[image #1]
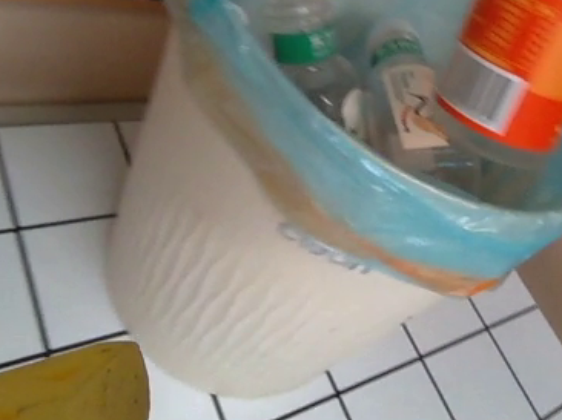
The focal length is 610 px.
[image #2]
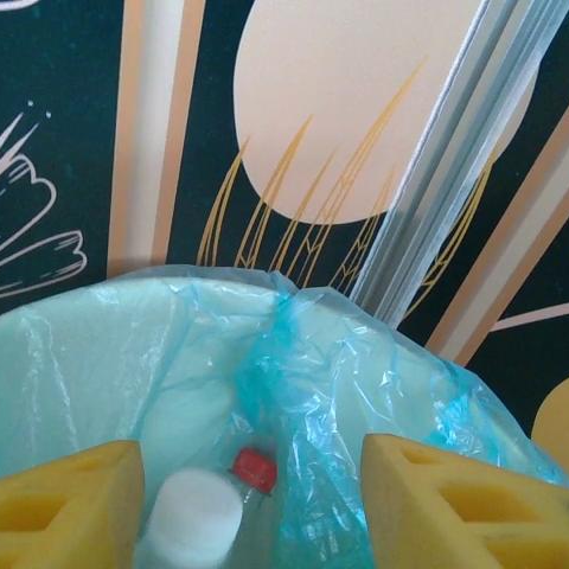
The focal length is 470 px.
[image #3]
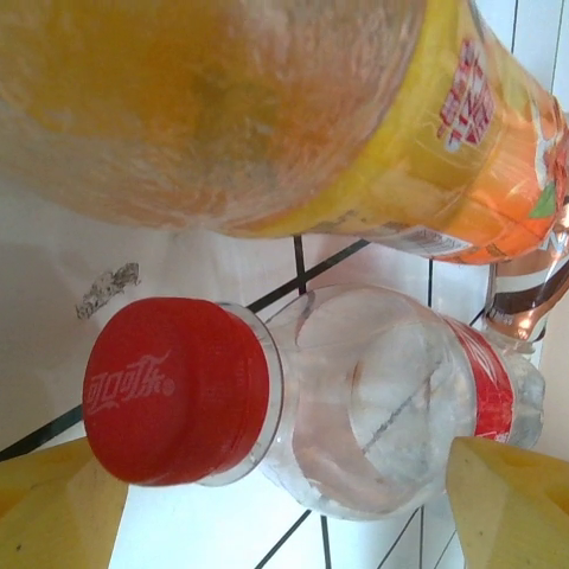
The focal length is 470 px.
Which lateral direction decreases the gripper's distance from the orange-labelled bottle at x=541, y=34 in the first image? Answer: right
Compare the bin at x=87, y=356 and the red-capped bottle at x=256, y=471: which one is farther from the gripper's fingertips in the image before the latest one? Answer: red-capped bottle
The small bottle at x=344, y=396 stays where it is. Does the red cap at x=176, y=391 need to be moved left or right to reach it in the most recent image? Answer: right
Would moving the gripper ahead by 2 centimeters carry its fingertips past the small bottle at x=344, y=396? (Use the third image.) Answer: yep
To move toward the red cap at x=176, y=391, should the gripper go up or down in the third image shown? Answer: up
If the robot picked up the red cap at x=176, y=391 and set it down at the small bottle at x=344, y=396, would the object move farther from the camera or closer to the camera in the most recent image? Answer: farther
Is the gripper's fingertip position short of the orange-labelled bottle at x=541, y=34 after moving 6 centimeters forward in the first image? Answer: yep
